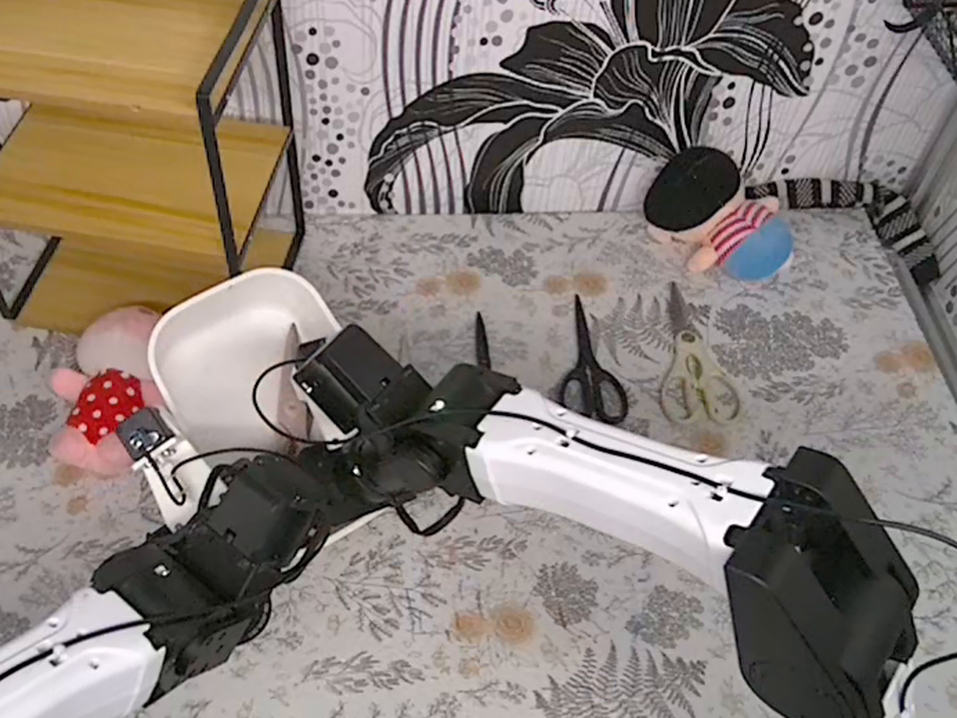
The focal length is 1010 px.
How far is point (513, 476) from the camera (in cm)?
62.0
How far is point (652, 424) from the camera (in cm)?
104.6
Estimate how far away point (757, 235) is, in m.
1.133
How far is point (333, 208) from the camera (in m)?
1.271
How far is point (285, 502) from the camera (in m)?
0.645
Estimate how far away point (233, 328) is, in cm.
95.0
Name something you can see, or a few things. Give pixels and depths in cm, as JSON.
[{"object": "beige handled scissors", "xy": [689, 388], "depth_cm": 106.7}, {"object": "wooden three tier shelf", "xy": [96, 140], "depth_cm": 106.8}]
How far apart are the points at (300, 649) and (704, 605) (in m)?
0.368
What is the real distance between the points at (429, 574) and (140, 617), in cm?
41.7
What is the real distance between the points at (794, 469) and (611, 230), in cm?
72.8
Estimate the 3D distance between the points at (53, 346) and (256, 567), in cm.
56.2
